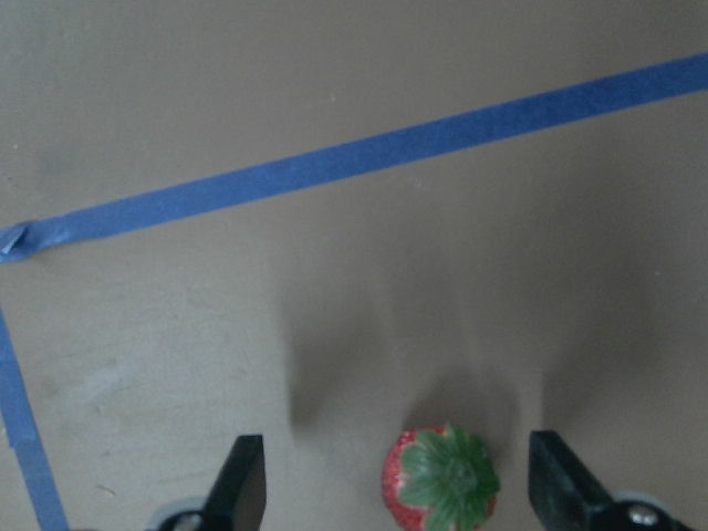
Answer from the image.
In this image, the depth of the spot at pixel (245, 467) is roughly 0.130 metres.
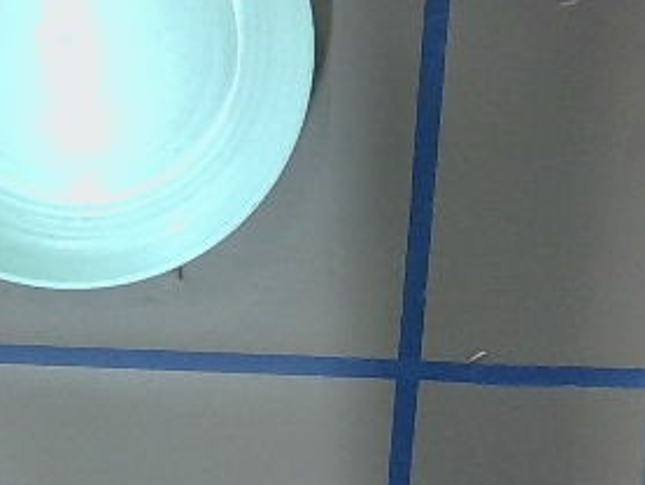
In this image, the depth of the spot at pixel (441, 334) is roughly 0.484 metres.
